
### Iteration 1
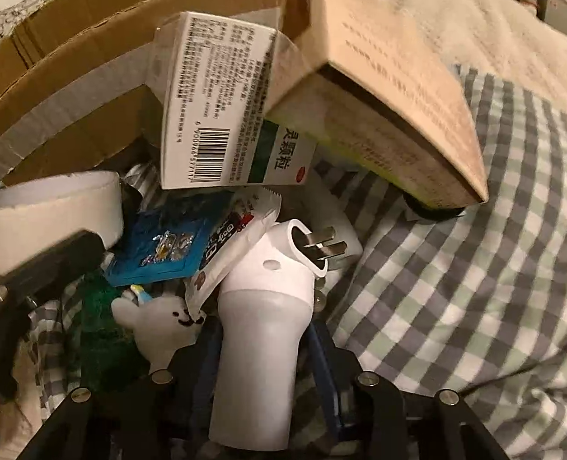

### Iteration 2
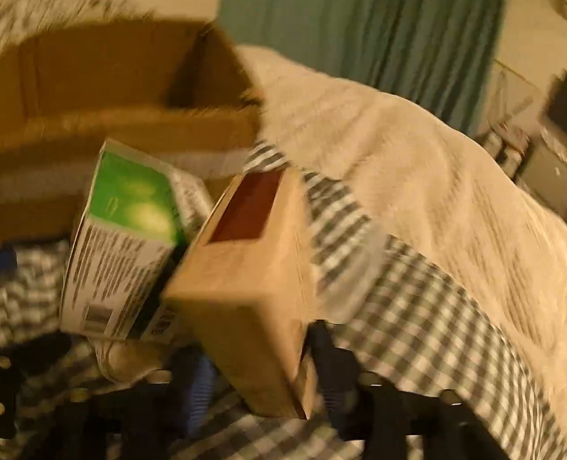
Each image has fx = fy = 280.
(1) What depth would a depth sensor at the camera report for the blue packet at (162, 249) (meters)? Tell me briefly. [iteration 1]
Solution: 0.148 meters from the camera.
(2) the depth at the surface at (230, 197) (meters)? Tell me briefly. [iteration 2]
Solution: 0.114 meters.
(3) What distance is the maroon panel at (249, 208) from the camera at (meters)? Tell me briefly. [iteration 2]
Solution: The depth is 0.103 meters.
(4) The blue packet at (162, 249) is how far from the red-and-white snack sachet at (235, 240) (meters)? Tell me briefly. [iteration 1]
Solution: Around 0.055 meters.
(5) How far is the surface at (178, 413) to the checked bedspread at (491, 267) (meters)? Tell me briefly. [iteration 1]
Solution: roughly 0.132 meters
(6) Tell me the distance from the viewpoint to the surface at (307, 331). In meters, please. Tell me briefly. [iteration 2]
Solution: I'd say 0.107 meters.
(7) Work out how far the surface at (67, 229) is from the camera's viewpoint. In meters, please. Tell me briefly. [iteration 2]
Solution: Around 0.182 meters.
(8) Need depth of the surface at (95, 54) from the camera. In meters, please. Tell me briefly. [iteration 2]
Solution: I'd estimate 0.239 meters.
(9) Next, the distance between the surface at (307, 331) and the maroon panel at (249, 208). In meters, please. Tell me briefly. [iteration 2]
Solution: Close to 0.054 meters.
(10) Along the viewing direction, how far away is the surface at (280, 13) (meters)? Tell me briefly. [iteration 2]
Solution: Maybe 1.119 meters.
